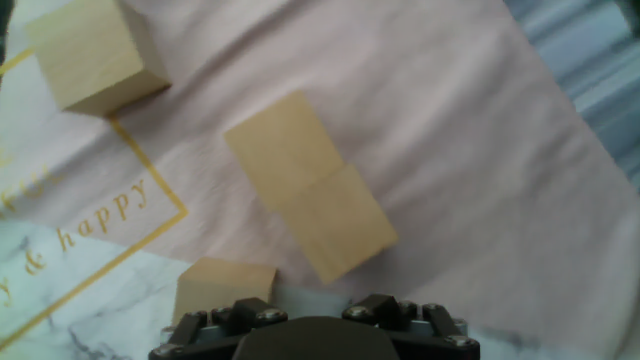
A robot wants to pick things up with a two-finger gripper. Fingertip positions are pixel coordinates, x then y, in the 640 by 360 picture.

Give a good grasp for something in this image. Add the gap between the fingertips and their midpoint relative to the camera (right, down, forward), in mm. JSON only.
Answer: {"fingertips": [[260, 216], [360, 152]], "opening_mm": 85, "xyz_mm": [-9, 6, 322]}

